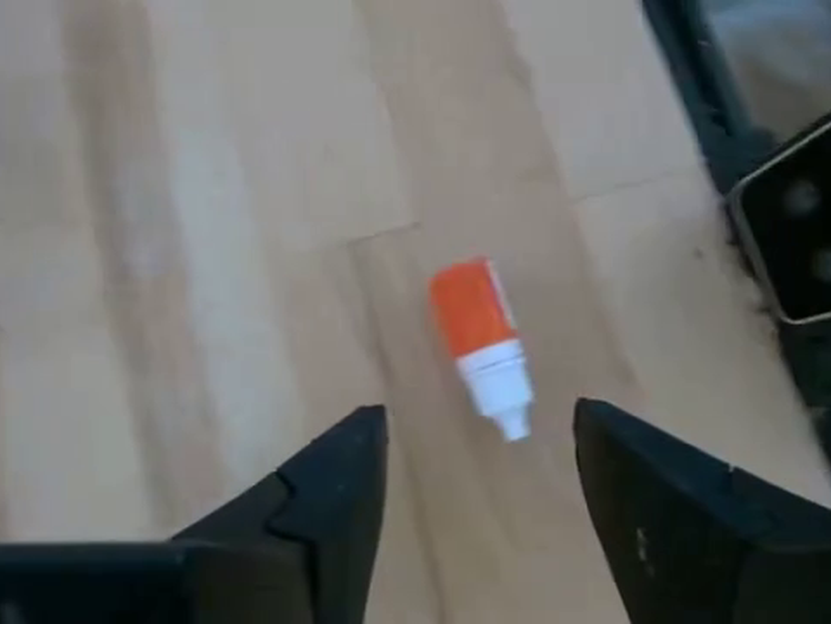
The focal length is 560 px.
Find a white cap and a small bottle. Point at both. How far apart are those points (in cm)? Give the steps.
White cap: pixel (492, 370), depth ≈ 14.7 cm
Small bottle: pixel (464, 288), depth ≈ 15.5 cm
Difference across the image ≈ 2.3 cm
Depth difference = 15.5 − 14.7 = 0.8 cm
Distance = √(difference across the image² + depth difference²) = √(2.3² + 0.8²) = 2.4 cm
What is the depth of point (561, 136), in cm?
18.1
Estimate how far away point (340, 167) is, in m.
0.17
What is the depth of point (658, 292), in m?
0.17
